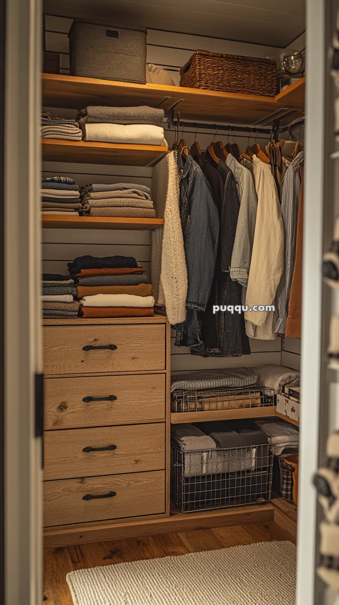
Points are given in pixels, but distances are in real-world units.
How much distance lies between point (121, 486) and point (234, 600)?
774 mm

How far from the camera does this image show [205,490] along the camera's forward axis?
2.91 meters

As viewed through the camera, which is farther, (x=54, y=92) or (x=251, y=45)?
(x=251, y=45)

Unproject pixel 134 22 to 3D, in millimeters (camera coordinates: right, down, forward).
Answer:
(-195, -1572, 3096)

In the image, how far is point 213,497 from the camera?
2934 mm

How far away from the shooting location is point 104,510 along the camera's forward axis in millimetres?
2707

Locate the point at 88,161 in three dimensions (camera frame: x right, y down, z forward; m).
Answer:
(-0.44, -0.77, 3.01)

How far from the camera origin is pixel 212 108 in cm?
305

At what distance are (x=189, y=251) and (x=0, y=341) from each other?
1.84m

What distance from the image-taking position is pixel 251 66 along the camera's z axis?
2.90 m

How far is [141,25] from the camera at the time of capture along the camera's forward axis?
314cm

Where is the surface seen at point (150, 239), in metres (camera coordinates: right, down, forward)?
(-0.11, -0.37, 3.23)

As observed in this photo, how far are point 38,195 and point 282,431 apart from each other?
7.86ft

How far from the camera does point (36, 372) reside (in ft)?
3.54

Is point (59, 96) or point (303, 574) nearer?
point (303, 574)

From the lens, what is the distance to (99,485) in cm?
269

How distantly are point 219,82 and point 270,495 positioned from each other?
2.22 meters

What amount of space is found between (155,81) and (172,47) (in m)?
0.51

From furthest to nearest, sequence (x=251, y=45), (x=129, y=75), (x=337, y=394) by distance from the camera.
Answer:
(x=251, y=45) > (x=129, y=75) > (x=337, y=394)

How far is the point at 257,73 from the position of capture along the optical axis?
9.57ft

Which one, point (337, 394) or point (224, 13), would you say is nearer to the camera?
point (337, 394)

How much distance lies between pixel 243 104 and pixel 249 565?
2292 millimetres

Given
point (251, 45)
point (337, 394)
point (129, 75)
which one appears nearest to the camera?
point (337, 394)
